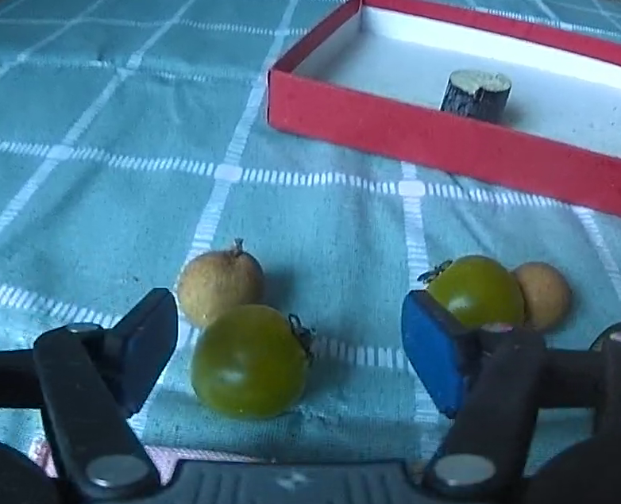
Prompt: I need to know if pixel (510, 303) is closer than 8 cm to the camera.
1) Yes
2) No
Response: 2)

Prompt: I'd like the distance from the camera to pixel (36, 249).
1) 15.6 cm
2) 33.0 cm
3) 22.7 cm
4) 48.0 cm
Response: 3)

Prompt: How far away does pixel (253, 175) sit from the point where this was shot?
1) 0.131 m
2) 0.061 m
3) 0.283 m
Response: 3)

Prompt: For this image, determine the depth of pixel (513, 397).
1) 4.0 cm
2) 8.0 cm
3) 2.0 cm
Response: 2)

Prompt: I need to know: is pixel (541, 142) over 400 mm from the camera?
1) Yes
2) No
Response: 2)

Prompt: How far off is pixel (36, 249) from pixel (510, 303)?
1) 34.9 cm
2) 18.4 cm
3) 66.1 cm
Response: 2)

